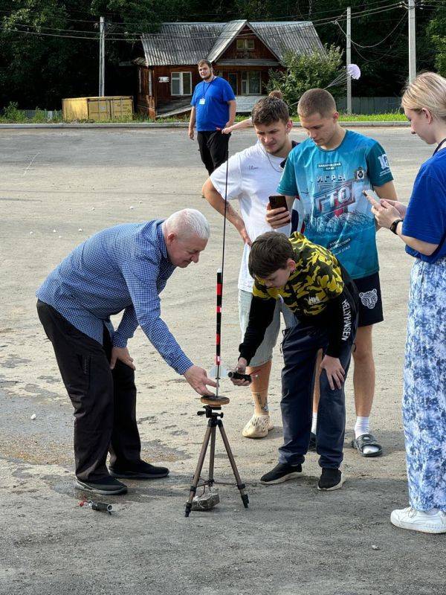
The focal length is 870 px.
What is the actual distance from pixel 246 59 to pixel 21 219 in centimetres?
4484

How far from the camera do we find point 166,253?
4.39 m

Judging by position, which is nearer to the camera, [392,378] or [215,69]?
[392,378]

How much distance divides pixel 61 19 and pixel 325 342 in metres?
52.5

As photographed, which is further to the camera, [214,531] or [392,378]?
[392,378]

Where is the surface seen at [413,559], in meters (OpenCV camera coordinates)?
(0.84, 1.15, 3.81)

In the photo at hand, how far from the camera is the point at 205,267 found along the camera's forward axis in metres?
10.0

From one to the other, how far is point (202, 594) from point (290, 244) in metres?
1.68

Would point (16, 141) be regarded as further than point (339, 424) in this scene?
Yes

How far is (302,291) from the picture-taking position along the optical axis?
172 inches

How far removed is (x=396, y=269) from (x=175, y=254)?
5.88m

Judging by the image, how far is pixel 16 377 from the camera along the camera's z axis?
22.2ft

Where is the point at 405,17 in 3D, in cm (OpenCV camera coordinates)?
(1257, -1928, 5988)

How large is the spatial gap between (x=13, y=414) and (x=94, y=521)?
1.89 m

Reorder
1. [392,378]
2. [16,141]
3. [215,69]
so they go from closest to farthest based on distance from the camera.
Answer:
[392,378] → [16,141] → [215,69]

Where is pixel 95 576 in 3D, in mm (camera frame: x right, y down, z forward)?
(-541, 1185, 3688)

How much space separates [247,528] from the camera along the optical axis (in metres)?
4.18

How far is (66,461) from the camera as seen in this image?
17.2ft

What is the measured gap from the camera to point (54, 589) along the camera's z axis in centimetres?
359

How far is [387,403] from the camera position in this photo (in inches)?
237

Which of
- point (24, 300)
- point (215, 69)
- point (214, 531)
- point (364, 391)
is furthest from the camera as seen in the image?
point (215, 69)

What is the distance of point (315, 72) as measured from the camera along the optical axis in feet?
158

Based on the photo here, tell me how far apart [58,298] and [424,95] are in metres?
2.15
